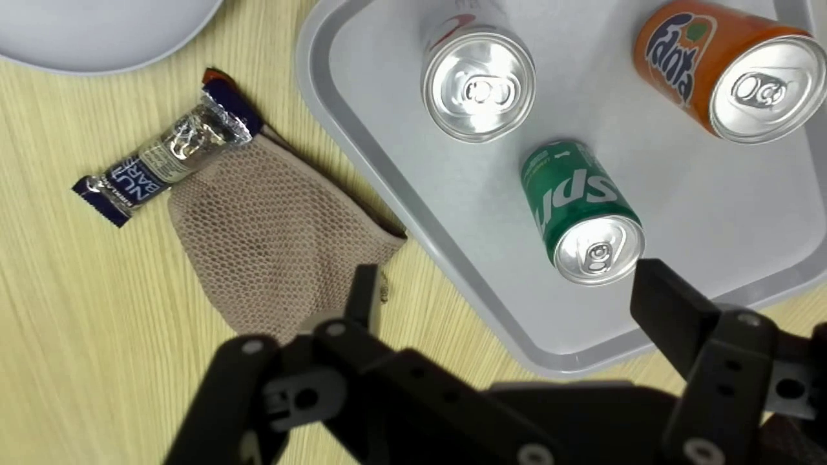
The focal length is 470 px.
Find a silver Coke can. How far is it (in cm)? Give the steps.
Location: (478, 70)
Edge pixels: (422, 71), (534, 71)
Span in the image = 534 - 422 = 112 px
Physical span: about 5.2 cm
Distance from the camera = focal length * physical span / span in the image = 470 * 5.2 / 112 = 21.8 cm
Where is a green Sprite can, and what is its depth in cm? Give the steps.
Location: (586, 220)
Edge pixels: (542, 239), (616, 187)
Span in the image = sqrt((616 - 542)^2 + (239 - 187)^2) = 90 px
Physical span: about 5.4 cm
Distance from the camera = focal length * physical span / span in the image = 470 * 5.4 / 90 = 28.2 cm
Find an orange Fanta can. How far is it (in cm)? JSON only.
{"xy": [736, 65], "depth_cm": 22.0}
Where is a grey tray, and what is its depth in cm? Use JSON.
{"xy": [725, 197], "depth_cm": 37.7}
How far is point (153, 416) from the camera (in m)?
0.55
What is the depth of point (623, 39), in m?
0.31
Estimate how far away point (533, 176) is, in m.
0.33
